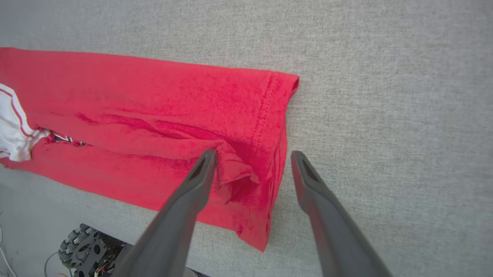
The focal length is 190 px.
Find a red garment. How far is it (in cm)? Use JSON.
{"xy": [153, 110], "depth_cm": 15.8}
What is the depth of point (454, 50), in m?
0.111
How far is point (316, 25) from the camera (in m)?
0.136
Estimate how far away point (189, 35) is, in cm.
16.7
